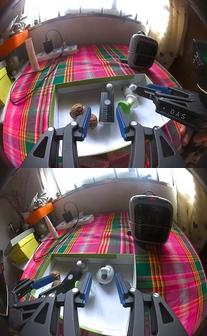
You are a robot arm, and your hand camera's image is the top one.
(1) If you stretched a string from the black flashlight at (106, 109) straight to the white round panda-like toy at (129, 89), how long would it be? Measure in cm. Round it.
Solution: 8 centimeters
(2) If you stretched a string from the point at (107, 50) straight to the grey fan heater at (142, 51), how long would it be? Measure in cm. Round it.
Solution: 22 centimeters
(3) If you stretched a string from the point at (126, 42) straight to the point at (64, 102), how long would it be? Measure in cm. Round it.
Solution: 59 centimeters
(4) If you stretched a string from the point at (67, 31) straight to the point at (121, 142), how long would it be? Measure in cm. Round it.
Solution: 57 centimeters
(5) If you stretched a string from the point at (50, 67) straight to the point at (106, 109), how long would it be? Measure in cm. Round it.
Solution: 28 centimeters
